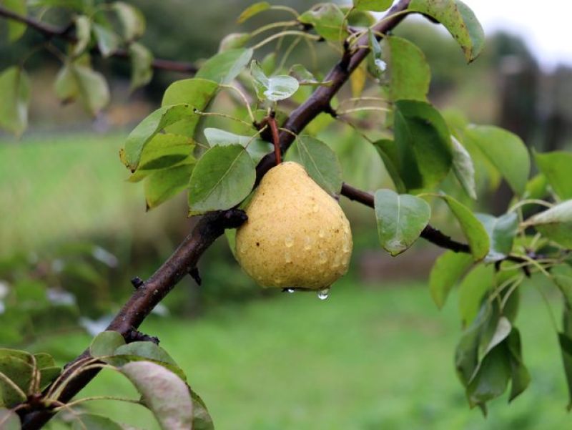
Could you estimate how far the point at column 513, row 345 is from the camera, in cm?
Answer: It's about 89.0 cm away.
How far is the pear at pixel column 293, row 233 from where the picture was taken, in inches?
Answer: Roughly 27.4 in.
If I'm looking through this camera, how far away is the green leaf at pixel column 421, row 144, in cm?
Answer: Somewhere near 86.5 cm.
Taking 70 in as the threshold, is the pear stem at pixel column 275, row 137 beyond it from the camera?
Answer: no
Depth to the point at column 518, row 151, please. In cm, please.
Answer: Maybe 98.0 cm.
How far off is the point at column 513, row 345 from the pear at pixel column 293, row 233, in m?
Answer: Around 0.263 m.
